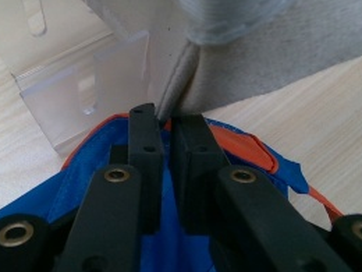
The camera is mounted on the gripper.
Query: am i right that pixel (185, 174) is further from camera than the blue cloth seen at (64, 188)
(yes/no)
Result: no
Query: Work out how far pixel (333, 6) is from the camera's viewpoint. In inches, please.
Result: 2.8
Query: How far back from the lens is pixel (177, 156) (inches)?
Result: 3.8
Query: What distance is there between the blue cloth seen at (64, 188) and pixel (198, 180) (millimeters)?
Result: 67
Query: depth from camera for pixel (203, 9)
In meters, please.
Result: 0.075
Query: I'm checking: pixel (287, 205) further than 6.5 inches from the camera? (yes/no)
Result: no
